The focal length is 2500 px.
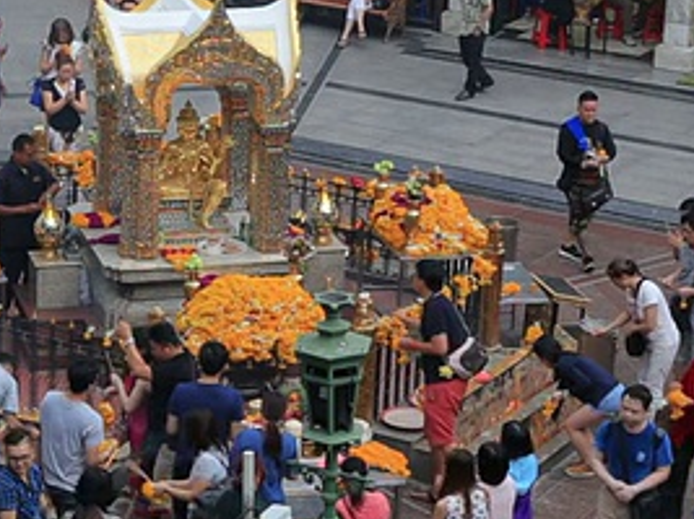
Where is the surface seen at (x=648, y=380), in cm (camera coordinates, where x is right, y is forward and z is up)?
(221, 1846, -89)

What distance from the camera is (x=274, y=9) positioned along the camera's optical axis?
2047cm

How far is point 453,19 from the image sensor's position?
31.5 meters

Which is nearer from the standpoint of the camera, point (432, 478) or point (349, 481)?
point (349, 481)

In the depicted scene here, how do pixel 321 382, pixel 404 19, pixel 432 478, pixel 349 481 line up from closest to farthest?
pixel 321 382, pixel 349 481, pixel 432 478, pixel 404 19

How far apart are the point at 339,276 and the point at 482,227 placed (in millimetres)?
1299

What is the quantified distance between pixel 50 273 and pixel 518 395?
13.5ft

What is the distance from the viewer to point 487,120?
28.1 metres

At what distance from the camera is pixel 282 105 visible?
791 inches

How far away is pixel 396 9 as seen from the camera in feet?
103

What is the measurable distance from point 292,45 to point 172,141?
126cm

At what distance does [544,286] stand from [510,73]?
9.99 meters

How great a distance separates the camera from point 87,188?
71.5 ft

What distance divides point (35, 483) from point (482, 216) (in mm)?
10360

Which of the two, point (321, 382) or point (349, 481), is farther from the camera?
point (349, 481)

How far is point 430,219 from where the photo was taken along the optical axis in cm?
2080

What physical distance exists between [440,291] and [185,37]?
11.3 ft

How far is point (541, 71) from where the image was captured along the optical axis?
30.2 m

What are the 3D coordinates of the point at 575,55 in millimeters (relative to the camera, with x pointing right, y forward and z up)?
(2804, 30867, 2506)

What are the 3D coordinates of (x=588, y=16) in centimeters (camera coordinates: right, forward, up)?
(296, 3083, 298)

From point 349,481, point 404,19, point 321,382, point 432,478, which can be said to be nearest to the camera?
point 321,382

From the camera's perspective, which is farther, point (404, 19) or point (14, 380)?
point (404, 19)

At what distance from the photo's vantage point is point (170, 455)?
16626mm
